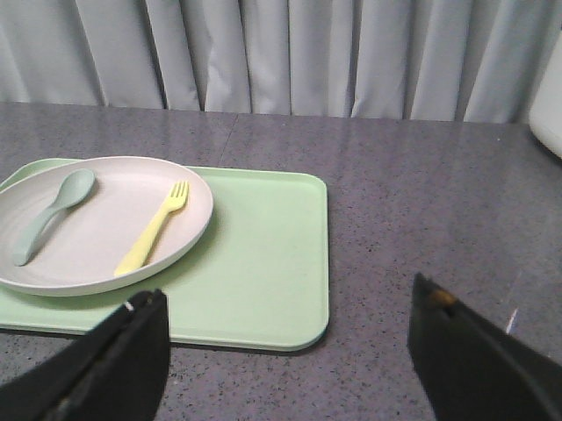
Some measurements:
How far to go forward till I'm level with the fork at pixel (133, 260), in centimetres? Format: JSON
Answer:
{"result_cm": 25.2}
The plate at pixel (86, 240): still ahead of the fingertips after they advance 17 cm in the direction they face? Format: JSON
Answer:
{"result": true}
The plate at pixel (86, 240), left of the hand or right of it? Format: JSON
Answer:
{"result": "left"}
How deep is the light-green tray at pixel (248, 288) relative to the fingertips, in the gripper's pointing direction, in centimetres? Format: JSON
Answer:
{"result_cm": 23.3}
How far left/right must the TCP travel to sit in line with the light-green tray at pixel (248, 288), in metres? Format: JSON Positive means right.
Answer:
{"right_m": -0.031}
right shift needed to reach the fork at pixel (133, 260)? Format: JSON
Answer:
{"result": false}
